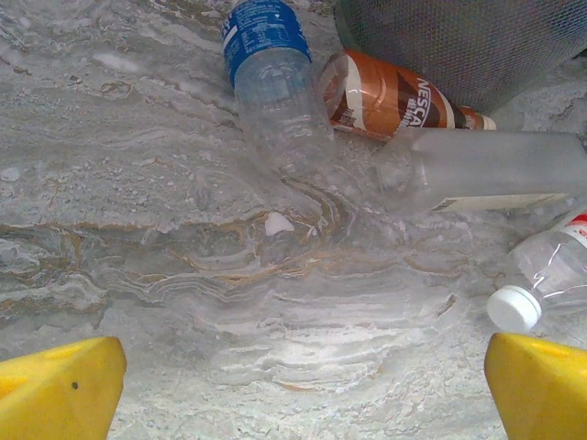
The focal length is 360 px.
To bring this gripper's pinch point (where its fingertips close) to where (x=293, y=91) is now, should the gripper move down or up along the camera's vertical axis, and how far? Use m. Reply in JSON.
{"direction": "up", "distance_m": 0.120}

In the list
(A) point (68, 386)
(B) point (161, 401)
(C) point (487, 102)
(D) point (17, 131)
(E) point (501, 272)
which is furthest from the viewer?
(C) point (487, 102)

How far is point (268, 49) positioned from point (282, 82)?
0.029m

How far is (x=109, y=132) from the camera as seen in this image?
0.850 ft

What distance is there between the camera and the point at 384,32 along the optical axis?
300 millimetres

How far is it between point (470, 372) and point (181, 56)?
339mm

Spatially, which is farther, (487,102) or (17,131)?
(487,102)

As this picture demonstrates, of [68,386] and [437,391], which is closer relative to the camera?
[68,386]

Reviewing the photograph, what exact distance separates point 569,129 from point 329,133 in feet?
1.048

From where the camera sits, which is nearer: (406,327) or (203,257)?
(203,257)

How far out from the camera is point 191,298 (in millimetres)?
236

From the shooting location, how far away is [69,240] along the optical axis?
0.751ft

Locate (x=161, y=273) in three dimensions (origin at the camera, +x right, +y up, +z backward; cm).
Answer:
(-9.0, -3.5, -23.7)

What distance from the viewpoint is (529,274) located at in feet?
0.886

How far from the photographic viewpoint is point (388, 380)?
25.2 cm

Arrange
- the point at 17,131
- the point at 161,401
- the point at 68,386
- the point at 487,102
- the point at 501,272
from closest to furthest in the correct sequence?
the point at 68,386, the point at 161,401, the point at 17,131, the point at 501,272, the point at 487,102

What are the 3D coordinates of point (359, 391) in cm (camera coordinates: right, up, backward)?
(4.2, -11.7, -24.4)

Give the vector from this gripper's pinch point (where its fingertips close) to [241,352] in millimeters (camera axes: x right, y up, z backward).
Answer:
(-38, -51, -141)

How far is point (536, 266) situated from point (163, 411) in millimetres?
273

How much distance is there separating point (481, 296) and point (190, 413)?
9.28 inches

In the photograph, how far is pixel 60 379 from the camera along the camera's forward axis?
70mm

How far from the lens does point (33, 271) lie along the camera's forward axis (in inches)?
8.57

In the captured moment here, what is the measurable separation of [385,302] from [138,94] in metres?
0.246

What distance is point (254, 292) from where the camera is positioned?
248 millimetres

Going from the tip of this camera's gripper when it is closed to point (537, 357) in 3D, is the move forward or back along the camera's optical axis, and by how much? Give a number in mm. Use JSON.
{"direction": "back", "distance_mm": 19}

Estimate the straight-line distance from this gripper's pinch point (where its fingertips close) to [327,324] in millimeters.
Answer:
167

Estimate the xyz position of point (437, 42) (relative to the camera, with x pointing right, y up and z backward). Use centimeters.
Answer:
(11.0, 14.1, -28.3)
